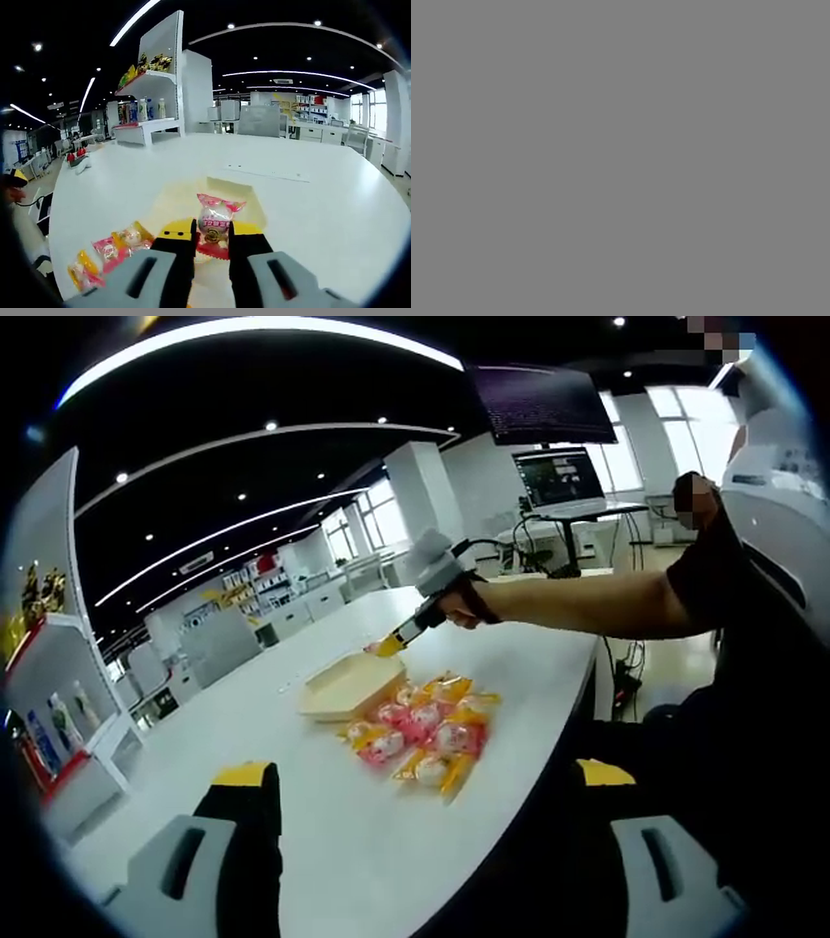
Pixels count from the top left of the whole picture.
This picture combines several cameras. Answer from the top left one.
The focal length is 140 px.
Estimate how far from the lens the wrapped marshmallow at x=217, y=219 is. ~101 mm
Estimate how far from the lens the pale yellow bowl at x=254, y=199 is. ~232 mm
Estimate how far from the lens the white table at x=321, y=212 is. ~192 mm
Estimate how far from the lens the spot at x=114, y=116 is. ~5706 mm
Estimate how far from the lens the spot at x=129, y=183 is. ~364 mm
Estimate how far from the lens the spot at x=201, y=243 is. ~95 mm
